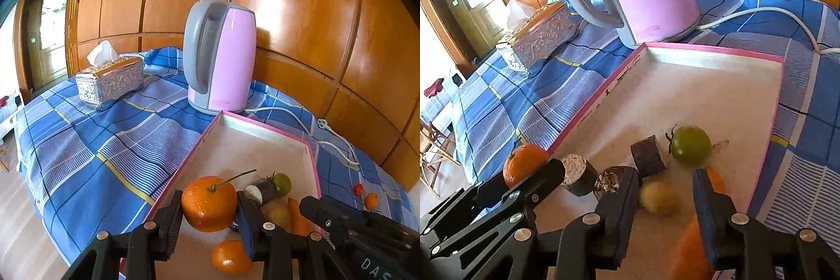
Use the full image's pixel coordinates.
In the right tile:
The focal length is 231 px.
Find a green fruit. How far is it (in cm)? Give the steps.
Pixel: (691, 145)
Endpoints: (668, 149), (711, 142)
Size in the image = √((711 − 668)² + (149 − 142)²) = 44 px
Physical size ≈ 3.5 cm
Depth = focal length × physical size ÷ size in the image = 231 × 3.5 ÷ 44 = 18.4 cm
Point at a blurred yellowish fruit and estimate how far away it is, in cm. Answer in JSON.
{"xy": [658, 197], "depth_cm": 16.1}
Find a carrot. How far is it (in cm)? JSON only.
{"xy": [689, 256], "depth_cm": 12.0}
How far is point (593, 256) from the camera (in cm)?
6.2
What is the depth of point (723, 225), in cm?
7.4
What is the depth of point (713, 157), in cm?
19.7
